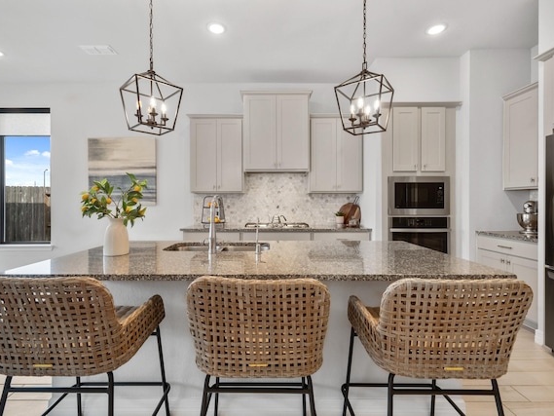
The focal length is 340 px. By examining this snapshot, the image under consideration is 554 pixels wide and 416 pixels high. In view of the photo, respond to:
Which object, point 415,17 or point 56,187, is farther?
point 56,187

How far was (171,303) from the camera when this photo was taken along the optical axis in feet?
6.26

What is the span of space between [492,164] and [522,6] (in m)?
1.54

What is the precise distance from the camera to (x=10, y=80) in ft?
15.1

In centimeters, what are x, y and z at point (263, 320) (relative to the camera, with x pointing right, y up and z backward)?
(-5, -42, -128)

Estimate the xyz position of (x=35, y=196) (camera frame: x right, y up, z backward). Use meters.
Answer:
(-3.50, 0.17, -4.91)

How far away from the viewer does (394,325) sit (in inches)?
51.6

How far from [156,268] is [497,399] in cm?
156

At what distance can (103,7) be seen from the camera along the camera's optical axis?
9.63 ft

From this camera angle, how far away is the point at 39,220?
16.1 ft

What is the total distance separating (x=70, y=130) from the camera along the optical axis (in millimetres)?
4720

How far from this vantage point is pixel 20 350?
4.28 ft

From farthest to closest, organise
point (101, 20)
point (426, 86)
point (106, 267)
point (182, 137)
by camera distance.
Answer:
1. point (182, 137)
2. point (426, 86)
3. point (101, 20)
4. point (106, 267)

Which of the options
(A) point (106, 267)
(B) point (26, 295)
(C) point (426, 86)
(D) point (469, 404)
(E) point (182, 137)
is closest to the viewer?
(B) point (26, 295)

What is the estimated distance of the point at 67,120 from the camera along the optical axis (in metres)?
4.71

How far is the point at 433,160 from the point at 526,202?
3.36 feet

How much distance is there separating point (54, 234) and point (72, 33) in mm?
2727

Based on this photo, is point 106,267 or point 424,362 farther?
point 106,267

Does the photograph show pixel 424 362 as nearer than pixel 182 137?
Yes

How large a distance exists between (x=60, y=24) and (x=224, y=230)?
2.66m

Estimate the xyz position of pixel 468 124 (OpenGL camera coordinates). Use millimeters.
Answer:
(2137, 934, -3896)

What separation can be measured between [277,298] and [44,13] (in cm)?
343

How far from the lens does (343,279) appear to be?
59.9 inches
